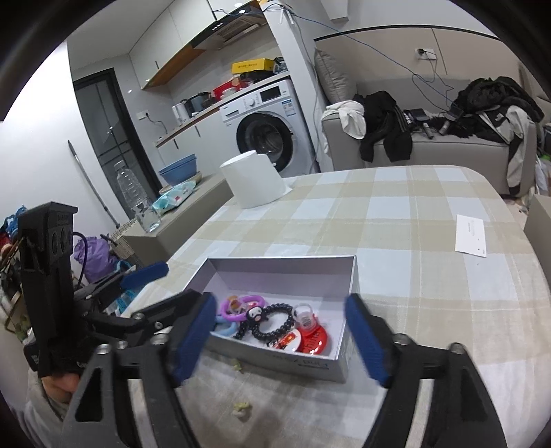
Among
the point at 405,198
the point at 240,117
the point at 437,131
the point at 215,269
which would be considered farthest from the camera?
the point at 240,117

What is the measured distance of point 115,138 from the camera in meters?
1.499

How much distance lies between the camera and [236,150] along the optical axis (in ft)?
5.199

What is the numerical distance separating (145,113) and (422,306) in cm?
273.8

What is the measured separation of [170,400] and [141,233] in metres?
0.644

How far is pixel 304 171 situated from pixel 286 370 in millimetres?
1411

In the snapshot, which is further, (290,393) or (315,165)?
(315,165)

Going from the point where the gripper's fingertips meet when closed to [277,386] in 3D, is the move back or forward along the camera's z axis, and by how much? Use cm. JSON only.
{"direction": "forward", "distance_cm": 3.3}

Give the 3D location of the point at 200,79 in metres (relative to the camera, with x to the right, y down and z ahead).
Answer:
(-0.903, -1.771, 1.729)

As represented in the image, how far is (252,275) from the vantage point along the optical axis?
9.74 inches

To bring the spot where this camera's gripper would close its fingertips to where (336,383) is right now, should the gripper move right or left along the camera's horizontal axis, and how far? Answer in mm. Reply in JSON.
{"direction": "right", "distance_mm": 46}

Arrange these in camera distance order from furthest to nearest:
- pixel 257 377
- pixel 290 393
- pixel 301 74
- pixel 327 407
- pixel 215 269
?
pixel 301 74
pixel 215 269
pixel 257 377
pixel 290 393
pixel 327 407

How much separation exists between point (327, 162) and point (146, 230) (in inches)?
46.02

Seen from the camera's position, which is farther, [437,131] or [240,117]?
[240,117]

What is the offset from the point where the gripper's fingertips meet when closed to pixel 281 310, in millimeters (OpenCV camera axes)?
(-1, 43, 99)

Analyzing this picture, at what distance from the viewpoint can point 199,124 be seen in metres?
1.591

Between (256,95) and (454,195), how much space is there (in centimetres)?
135.2

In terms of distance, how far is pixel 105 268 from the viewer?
941 millimetres

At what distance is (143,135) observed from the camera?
1773mm

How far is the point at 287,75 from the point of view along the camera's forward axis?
1064 mm

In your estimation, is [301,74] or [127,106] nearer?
[301,74]

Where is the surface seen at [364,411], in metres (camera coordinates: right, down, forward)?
(0.066, 0.138, 0.119)

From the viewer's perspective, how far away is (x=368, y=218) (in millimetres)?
322

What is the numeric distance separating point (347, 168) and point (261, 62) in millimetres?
975

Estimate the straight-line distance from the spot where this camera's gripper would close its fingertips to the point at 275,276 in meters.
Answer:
0.105

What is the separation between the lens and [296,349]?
17.4cm

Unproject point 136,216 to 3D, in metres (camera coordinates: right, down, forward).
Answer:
(-0.400, -0.063, 0.482)
